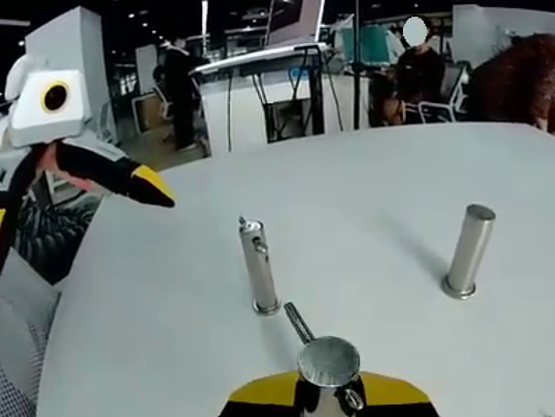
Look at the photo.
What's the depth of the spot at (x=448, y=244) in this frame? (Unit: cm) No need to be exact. 22 cm
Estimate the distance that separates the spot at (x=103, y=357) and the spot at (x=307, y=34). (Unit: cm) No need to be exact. 64 cm
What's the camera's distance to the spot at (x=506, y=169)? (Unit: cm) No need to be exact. 36 cm
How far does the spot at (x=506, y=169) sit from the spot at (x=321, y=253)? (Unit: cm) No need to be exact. 36 cm
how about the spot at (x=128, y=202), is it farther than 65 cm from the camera nope
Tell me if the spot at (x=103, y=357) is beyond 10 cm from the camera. yep
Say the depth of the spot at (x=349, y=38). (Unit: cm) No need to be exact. 163 cm
